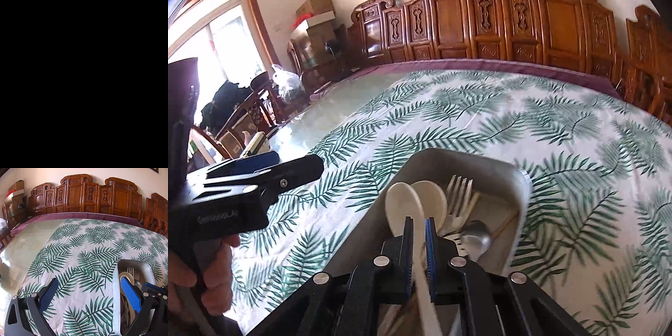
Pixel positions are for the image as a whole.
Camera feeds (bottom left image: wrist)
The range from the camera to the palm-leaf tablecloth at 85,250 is 31.4 cm.
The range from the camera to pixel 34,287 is 19.8 cm.
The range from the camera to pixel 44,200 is 108.6 cm.
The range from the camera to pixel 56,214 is 106.7 cm.
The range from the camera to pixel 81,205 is 106.3 cm.
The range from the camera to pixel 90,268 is 25.3 cm.
